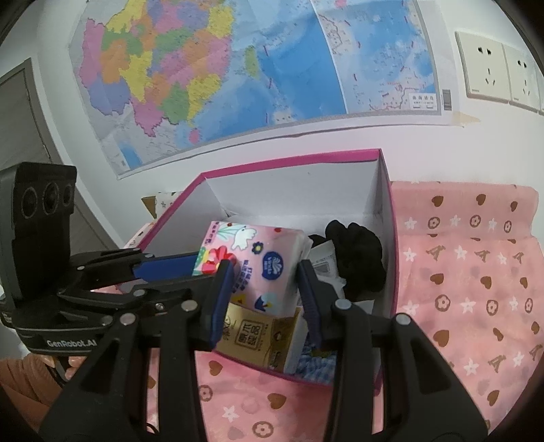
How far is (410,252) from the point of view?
0.710ft

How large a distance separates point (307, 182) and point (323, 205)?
0.045 m

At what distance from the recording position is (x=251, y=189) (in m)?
0.339

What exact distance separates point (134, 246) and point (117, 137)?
33.3 cm

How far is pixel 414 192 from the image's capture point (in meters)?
0.232

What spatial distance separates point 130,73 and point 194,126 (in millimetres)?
227

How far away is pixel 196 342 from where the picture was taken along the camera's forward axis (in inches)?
2.54

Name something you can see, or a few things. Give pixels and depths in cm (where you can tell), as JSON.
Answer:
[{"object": "blue checked cloth", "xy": [313, 364]}, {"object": "open pink-rimmed box", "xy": [292, 161], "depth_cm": 27.3}, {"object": "map", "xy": [237, 68], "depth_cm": 24.7}, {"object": "yellow tissue pack", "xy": [255, 336], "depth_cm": 13.7}, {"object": "black cloth", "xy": [357, 258], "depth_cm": 18.6}, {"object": "pink floral tissue pack", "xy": [258, 261], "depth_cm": 12.1}]

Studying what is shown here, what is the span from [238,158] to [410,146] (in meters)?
0.280

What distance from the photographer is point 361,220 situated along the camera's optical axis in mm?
278

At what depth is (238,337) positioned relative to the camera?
5.62 inches

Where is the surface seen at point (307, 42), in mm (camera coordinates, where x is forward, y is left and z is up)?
(189, -53, 209)

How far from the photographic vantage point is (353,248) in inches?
7.86

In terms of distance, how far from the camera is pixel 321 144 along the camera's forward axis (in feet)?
0.921

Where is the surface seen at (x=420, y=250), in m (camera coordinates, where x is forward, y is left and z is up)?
(0.212, -0.202, -0.048)

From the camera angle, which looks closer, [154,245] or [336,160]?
[336,160]

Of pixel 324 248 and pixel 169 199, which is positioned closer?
pixel 324 248
